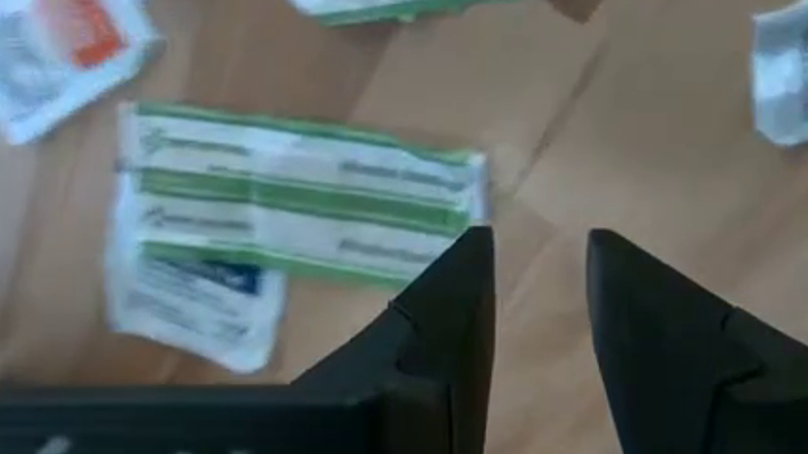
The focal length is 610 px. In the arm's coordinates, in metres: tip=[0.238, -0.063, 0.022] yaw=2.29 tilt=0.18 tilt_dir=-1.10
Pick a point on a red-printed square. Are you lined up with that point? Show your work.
Red-printed square: pixel (46, 32)
Spot straight below the gripper: (557, 208)
Offset right in the picture ≈ -0.124 m
Offset up in the picture ≈ 0.036 m
Picture right, in the arm's axes = (cos(yaw), sin(yaw)) = (cos(2.29), sin(2.29)) = (-0.659, 0.752)
Picture up, in the arm's axes = (-sin(yaw), cos(yaw)) = (-0.752, -0.659)
Move = offset right · picture right + offset up · picture up = -0.124 · (-0.659, 0.752) + 0.036 · (-0.752, -0.659) = (0.055, -0.117) m
Goal = tip + move = (0.238, -0.063) + (0.055, -0.117) = (0.293, -0.180) m
Distance to move = √(0.055² + (-0.117)²) = 0.129 m
Lined up (within 0.02 m)? 0.129 ≥ 0.02, so no
